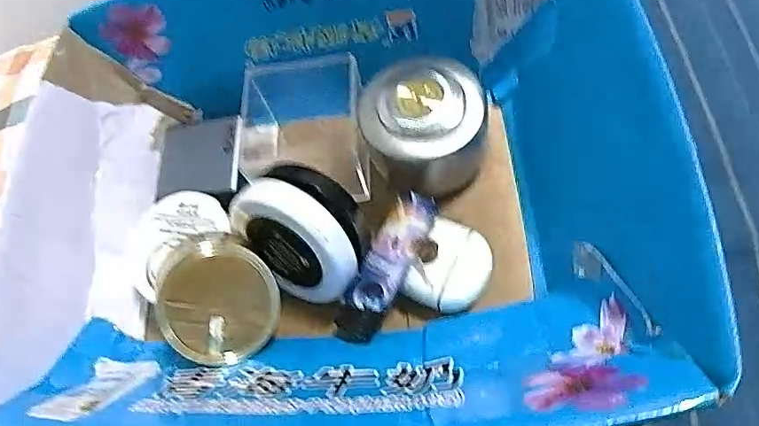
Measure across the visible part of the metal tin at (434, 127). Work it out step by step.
True size: about 6.5 cm
Edges: (359, 127), (486, 127)
Apparent size = 486 - 359 = 127 px
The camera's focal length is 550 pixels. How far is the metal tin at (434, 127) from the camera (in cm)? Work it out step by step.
Depth = focal length * true size / apparent size = 550 * 6.5 / 127 = 28.1 cm
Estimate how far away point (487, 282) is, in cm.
28.4
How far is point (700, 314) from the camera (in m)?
0.191
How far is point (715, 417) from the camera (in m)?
0.273
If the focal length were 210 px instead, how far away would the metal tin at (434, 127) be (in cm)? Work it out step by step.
Depth = focal length * true size / apparent size = 210 * 6.5 / 127 = 10.7 cm
